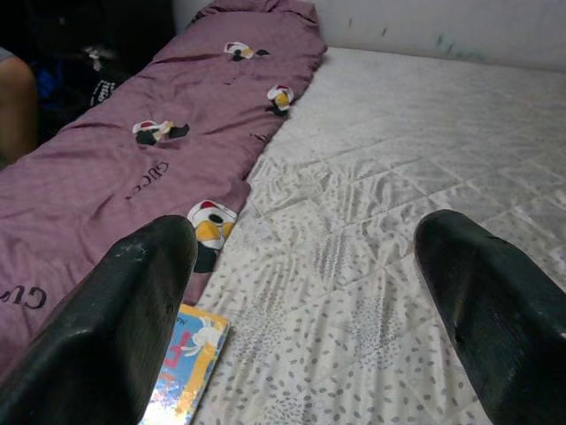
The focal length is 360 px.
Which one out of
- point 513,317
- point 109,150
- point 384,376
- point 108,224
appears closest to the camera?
point 513,317

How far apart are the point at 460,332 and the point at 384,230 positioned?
534mm

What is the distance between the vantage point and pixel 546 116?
0.918 m

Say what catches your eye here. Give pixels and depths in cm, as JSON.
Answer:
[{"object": "book", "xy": [181, 364], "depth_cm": 41.4}]

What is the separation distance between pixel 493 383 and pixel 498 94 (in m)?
1.154

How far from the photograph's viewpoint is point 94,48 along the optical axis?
3.741 feet

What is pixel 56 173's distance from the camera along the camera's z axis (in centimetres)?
66.5

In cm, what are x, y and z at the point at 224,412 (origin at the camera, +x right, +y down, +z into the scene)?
(-6.8, 21.7, 39.4)

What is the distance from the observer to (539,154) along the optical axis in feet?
2.585

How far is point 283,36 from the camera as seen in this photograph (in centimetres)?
112.7

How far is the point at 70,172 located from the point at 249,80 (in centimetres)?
49.8

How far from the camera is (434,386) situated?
0.415 m

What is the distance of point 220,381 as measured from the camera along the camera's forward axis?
1.372 feet

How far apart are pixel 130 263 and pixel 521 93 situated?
1230 millimetres

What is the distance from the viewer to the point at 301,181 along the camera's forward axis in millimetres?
698

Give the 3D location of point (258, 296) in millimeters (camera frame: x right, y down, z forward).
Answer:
(-38, 115, 505)

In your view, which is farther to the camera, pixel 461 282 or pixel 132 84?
pixel 132 84

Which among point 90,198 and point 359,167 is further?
point 359,167
